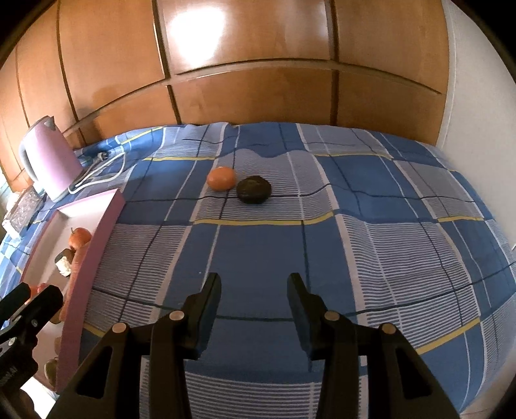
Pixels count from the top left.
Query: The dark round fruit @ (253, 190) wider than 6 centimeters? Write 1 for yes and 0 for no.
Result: 0
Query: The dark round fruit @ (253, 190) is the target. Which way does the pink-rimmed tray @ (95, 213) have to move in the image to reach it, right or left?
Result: right
